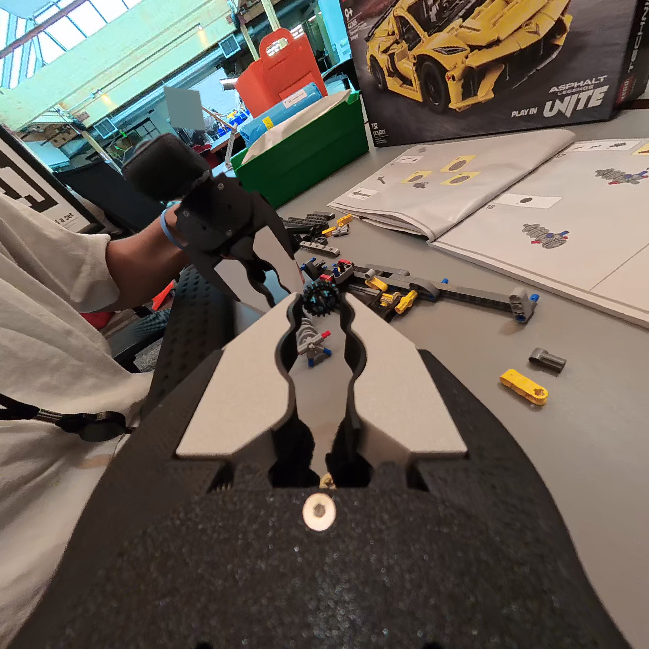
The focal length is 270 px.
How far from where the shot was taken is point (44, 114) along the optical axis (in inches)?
189.47

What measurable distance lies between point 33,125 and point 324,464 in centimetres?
793.4

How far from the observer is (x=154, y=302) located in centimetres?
233.1

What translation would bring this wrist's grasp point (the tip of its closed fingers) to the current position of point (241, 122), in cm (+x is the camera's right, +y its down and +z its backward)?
(-101.0, -244.5, -316.5)

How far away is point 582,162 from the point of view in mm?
257

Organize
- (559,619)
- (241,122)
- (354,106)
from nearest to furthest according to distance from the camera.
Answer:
(559,619) → (354,106) → (241,122)

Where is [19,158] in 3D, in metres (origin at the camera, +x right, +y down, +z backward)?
(-0.691, -0.376, -0.616)

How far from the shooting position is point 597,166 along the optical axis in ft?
0.80

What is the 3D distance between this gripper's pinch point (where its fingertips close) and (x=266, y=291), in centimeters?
12.6

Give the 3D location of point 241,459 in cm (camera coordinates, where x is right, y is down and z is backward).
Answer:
(-1.9, 3.1, -6.3)

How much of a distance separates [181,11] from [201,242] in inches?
279.83

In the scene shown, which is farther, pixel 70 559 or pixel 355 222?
pixel 355 222

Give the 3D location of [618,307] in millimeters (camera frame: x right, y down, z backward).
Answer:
(173, -10, -161)

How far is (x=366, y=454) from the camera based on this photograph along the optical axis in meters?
0.07

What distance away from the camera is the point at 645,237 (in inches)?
7.18

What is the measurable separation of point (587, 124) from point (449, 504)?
45.5 centimetres

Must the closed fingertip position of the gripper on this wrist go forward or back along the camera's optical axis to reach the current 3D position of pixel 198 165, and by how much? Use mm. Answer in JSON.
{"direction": "forward", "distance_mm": 39}

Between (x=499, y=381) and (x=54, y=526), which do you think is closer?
(x=499, y=381)

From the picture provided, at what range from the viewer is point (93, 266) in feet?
1.18

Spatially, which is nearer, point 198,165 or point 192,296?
point 198,165

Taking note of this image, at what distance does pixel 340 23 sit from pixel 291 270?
6435 millimetres

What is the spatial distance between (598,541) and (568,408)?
0.187ft

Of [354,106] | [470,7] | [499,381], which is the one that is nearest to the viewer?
[499,381]

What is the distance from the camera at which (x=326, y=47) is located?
15.939 feet

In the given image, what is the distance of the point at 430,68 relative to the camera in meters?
0.39

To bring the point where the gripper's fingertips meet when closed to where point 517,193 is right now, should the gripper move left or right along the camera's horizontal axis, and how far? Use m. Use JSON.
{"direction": "right", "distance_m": 0.193}

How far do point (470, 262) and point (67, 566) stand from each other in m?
0.28
